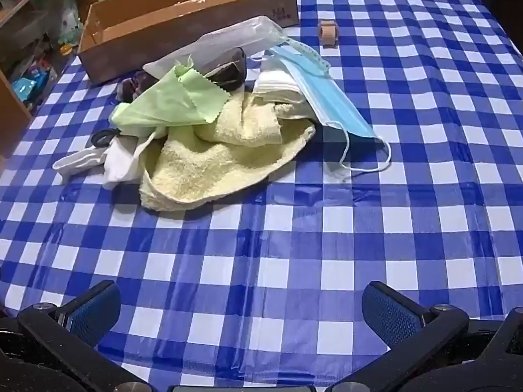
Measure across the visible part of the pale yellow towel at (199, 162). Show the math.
Actual size ~ 15.2 cm
Edges: (140, 194), (278, 120)
Apparent size = sqrt((278 - 140)**2 + (194 - 120)**2) = 157 px
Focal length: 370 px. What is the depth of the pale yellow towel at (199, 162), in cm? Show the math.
Depth = focal length * actual size / apparent size = 370 * 15.2 / 157 = 35.8 cm
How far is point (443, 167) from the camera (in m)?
0.339
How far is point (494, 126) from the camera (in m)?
0.358
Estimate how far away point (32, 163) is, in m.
0.460
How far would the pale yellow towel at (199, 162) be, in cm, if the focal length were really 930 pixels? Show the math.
Depth = focal length * actual size / apparent size = 930 * 15.2 / 157 = 90.0 cm
